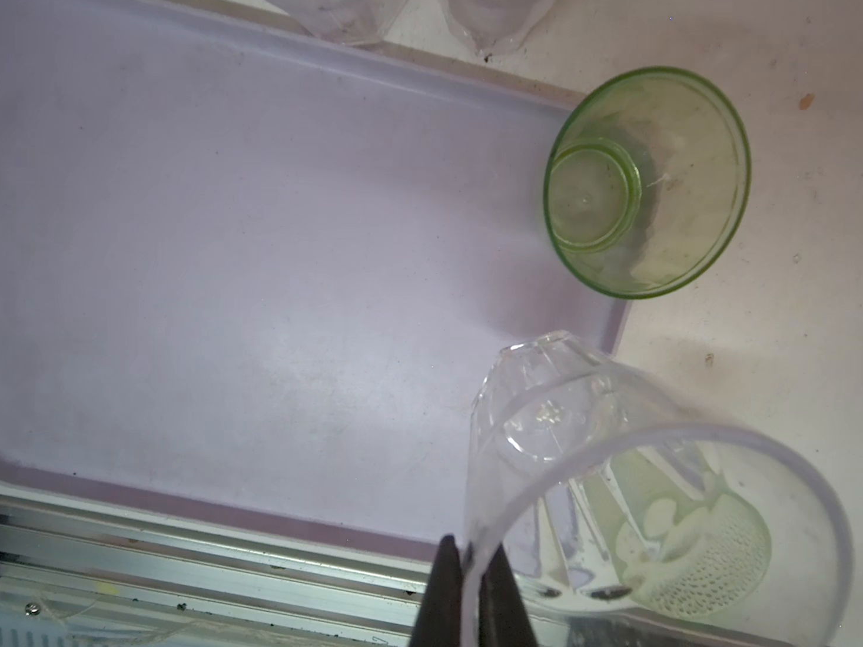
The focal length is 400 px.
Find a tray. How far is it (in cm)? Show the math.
Position in the image: (242, 259)
Edge pixels: (201, 519), (295, 36)
Span in the image = √((295 − 201)² + (519 − 36)²) = 492 px
Actual span ≈ 27.7 cm
Distance from the camera = focal length × actual span ÷ span in the image = 400 × 27.7 ÷ 492 = 22.5 cm
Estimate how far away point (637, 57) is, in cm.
20.2
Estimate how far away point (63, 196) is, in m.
0.22
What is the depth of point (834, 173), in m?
0.22
